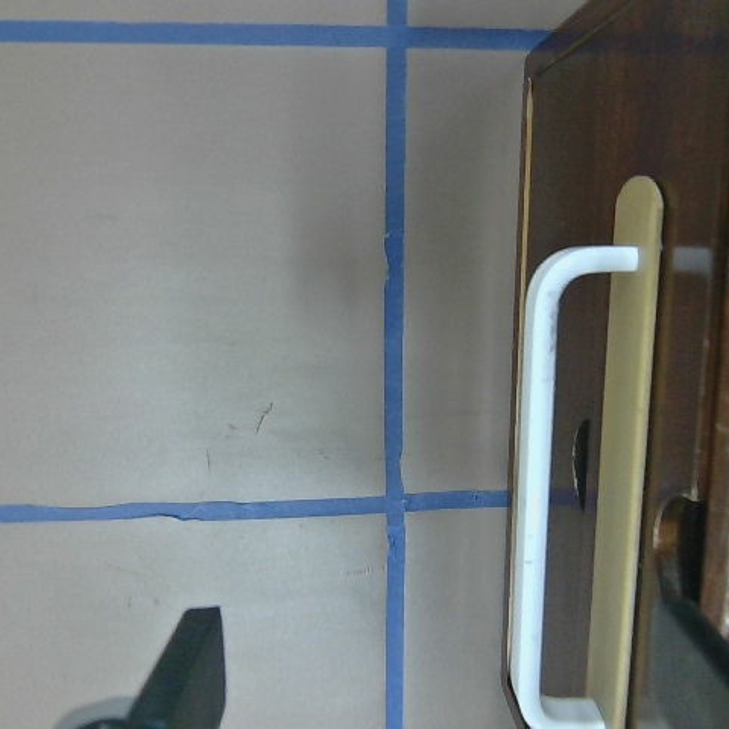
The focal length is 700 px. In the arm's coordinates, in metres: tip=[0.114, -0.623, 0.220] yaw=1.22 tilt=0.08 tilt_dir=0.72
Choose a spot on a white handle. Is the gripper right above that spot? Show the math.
White handle: at (524, 649)
Where the gripper would land: (376, 412)
Gap right in the image: about 0.039 m
Gap up in the image: about -0.048 m
Image right, in the arm's axes = (cos(yaw), sin(yaw)) = (cos(1.22), sin(1.22)) = (0.344, 0.939)
Image up, in the arm's axes = (-sin(yaw), cos(yaw)) = (-0.939, 0.344)
Move = gap right * image right + gap up * image up = 0.039 * (0.344, 0.939) + (-0.048) * (-0.939, 0.344) = (0.058, 0.020) m
New position = tip + move = (0.114, -0.623) + (0.058, 0.020) = (0.172, -0.603) m
Length of the move = sqrt(0.058^2 + 0.020^2) = 0.061 m
Lined up (within 0.02 m)? 0.061 >= 0.02, so no
